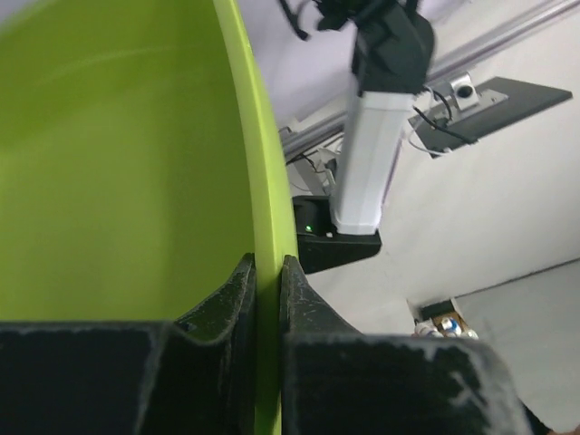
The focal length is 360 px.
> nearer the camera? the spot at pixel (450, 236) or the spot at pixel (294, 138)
spot at pixel (294, 138)
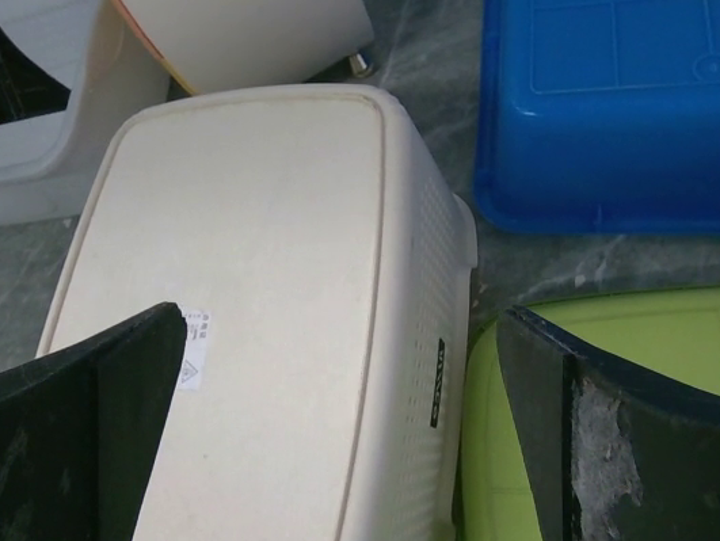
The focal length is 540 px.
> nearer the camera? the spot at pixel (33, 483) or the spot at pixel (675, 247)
spot at pixel (33, 483)
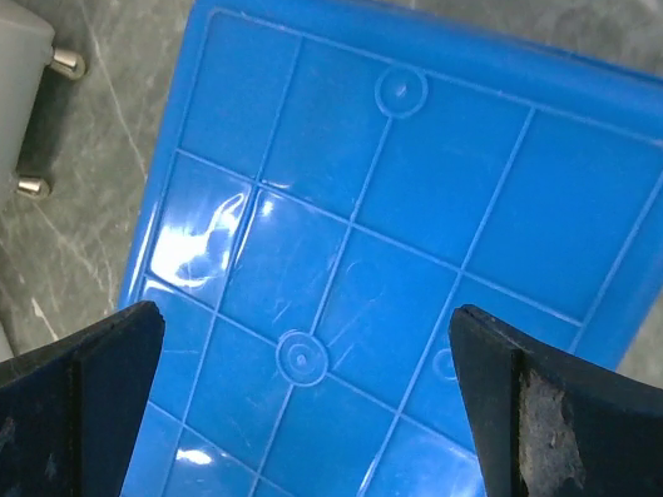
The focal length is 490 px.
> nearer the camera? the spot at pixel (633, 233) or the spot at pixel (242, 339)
spot at pixel (633, 233)
